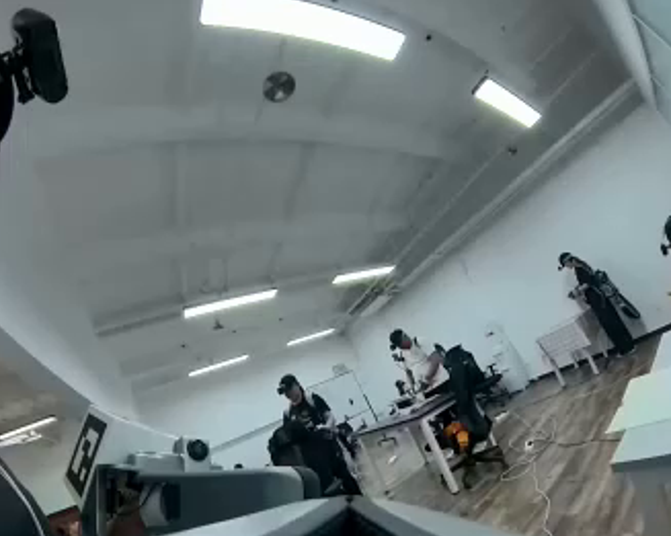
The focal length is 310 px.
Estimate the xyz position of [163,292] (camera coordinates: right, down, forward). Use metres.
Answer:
(-2.610, 0.277, 4.454)

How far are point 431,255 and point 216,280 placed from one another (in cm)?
370.7

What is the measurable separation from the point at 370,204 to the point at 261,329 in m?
3.47

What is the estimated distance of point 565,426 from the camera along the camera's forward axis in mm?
2251

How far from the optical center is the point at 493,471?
215.9cm

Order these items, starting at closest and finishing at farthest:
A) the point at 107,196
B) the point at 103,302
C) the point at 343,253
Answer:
the point at 107,196
the point at 103,302
the point at 343,253

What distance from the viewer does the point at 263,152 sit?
3.52 meters

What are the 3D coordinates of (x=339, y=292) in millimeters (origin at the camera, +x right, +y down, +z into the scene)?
(84, 518, 6701)

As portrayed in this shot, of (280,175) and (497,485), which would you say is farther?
(280,175)

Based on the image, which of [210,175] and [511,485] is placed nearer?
[511,485]

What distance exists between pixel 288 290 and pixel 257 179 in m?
2.46

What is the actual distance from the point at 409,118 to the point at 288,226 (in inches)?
85.56

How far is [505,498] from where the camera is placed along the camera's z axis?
5.370 feet

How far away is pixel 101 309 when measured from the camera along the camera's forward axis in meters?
3.98

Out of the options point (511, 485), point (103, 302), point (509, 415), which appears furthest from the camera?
point (103, 302)

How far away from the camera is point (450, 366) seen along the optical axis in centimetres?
251.7

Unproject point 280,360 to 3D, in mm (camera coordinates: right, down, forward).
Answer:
(-1188, 1898, 6269)

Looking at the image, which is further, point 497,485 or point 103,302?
point 103,302

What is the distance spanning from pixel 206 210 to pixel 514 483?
13.972ft

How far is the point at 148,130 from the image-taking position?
2640 mm

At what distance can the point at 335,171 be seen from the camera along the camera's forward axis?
420.4 centimetres

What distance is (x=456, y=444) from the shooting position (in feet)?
7.34

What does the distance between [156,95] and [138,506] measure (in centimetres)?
316.8
